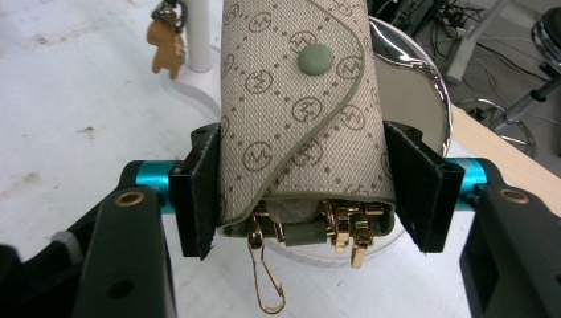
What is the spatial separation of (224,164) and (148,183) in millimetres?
22

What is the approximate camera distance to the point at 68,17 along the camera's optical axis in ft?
0.95

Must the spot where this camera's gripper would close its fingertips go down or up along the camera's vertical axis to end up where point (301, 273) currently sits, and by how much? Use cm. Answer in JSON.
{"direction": "down", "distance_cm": 7.3}

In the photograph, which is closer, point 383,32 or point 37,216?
point 383,32

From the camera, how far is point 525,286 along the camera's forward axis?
1.99 inches

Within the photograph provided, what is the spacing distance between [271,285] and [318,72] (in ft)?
0.52

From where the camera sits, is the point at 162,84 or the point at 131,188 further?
the point at 162,84

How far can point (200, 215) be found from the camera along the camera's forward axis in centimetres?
7.6

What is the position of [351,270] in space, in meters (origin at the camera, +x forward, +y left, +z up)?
(0.206, -0.051, -0.081)

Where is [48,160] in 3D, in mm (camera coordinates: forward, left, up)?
(211, 172, -2)

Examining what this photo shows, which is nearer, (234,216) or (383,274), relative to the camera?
(234,216)

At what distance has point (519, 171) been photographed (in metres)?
0.31

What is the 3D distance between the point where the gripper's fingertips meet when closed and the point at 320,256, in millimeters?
104

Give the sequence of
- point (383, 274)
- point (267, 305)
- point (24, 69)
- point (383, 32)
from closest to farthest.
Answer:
point (383, 32) < point (267, 305) < point (383, 274) < point (24, 69)

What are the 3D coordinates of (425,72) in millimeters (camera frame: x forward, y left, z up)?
(153, -78, 46)

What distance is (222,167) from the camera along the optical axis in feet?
0.29

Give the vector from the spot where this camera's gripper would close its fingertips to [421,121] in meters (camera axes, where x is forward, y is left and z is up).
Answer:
(0.044, -0.068, 0.027)

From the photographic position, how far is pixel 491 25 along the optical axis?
5.453 feet

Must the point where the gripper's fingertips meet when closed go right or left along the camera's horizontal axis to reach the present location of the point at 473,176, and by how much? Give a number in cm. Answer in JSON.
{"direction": "right", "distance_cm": 4.4}

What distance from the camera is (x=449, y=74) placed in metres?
1.30

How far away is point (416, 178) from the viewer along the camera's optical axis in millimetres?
80

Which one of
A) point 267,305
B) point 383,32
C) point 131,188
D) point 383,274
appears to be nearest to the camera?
point 131,188

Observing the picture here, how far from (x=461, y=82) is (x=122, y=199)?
5.243 feet

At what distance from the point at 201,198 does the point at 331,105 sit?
43 mm

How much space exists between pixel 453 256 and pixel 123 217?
0.799 feet

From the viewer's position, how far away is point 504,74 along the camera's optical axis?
1.44 m

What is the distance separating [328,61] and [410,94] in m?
0.09
